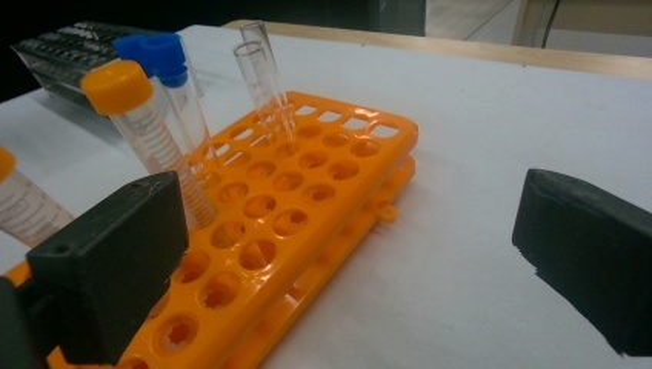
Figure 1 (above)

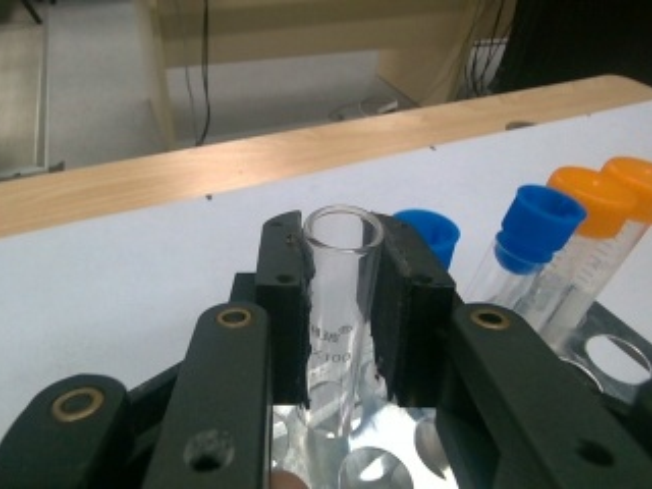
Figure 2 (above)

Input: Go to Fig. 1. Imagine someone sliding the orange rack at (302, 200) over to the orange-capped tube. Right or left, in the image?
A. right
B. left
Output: B.
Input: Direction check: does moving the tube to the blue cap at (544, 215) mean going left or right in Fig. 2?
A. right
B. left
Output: A.
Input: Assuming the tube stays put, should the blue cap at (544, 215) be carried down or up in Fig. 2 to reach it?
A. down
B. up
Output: A.
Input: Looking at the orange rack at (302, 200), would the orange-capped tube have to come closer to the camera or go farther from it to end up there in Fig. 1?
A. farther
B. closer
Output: A.
